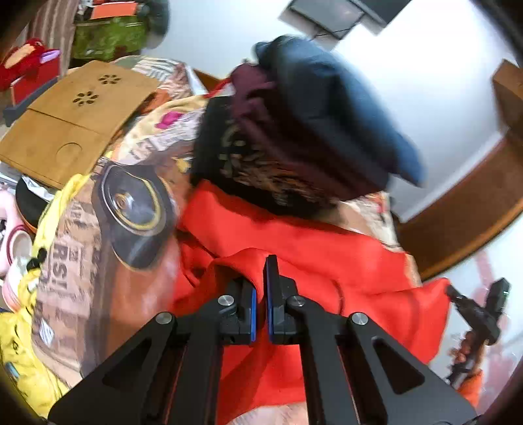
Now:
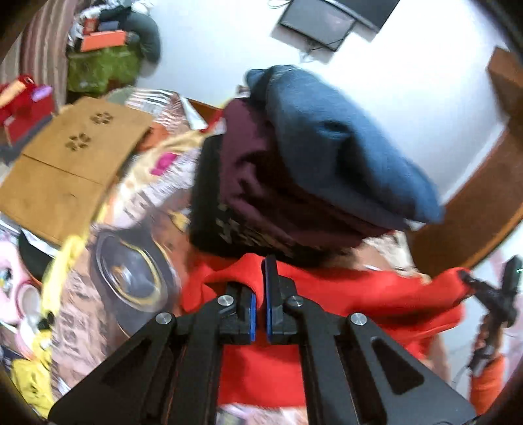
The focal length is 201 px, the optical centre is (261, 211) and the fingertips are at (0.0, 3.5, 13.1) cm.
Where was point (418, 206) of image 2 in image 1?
[402, 159]
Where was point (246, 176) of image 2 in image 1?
[253, 104]
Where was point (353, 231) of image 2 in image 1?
[342, 181]
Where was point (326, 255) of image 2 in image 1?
[316, 207]
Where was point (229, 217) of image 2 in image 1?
[231, 152]
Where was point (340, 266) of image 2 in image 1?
[329, 223]
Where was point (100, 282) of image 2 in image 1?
[101, 208]
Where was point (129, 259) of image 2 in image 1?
[133, 188]
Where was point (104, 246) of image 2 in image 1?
[109, 176]
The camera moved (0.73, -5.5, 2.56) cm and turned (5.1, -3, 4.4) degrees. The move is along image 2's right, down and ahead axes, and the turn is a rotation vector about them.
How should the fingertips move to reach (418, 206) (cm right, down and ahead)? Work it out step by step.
Match in image 1: (402, 159)
Lens distortion: too large to triangulate
Depth by eye ≈ 15.5 cm
Right of the camera ≈ 15.6 cm
Down from the camera ≈ -0.5 cm
Offset = (right, down, depth) - fingertips = (15.6, -0.5, 15.5) - (0.0, 3.5, 13.1) = (15.6, -4.0, 2.4) cm
Between the fingers? no
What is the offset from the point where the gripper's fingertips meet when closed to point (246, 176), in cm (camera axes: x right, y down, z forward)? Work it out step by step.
Match in image 1: (253, 104)
Lens distortion: too large to triangulate
Depth by eye ≈ 14.6 cm
Right of the camera = (x - centre x) · depth / focal length = (246 - 261) · 14.6 / 201 = -1.1 cm
Down from the camera = (y - centre y) · depth / focal length = (176 - 211) · 14.6 / 201 = -2.5 cm
Offset = (right, down, depth) - fingertips = (-1.1, -2.5, 14.6) - (0.0, 3.5, 13.1) = (-1.1, -6.0, 1.5) cm
Between the fingers? no
